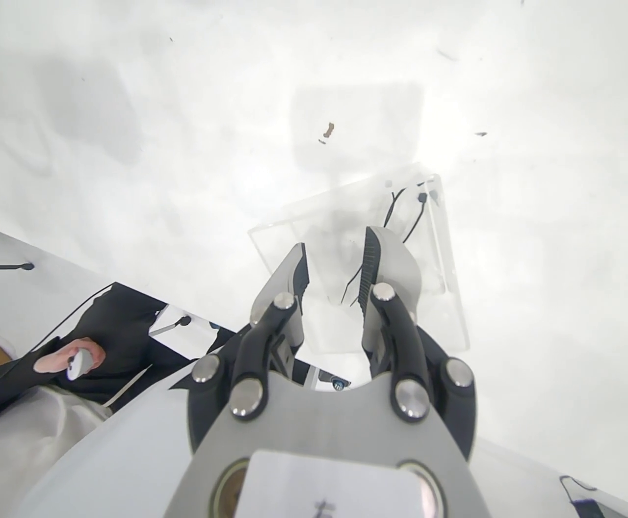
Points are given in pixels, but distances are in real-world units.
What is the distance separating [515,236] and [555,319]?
6.7cm

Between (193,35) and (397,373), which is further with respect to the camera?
(193,35)

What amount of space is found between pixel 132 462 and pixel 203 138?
0.293m

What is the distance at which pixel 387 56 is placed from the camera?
103mm

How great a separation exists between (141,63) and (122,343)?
2.708ft

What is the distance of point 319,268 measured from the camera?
0.165m

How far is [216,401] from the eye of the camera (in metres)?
0.063

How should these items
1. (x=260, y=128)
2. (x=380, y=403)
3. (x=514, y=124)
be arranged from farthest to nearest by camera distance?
1. (x=260, y=128)
2. (x=514, y=124)
3. (x=380, y=403)

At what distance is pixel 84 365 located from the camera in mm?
522

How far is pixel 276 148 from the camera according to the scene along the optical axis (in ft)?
0.439

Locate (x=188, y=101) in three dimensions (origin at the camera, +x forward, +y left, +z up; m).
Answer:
(0.135, 0.089, 0.087)

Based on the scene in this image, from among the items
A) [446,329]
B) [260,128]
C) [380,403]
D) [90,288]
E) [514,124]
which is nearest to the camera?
[380,403]

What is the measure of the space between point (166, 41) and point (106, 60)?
0.049m

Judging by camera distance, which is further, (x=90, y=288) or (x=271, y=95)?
(x=90, y=288)

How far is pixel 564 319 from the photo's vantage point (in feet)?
0.451

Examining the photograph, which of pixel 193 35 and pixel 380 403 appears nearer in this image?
pixel 380 403

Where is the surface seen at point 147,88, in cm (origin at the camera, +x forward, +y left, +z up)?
(13.7, 11.6, 9.7)

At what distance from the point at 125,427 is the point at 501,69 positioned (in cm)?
40.9

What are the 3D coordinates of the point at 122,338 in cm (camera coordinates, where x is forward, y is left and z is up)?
(63.9, 61.4, -28.1)

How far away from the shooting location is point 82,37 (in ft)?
0.435

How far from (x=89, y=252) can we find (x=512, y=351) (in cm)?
39.7

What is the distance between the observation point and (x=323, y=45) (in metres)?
0.107

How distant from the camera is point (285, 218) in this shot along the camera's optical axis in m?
0.154
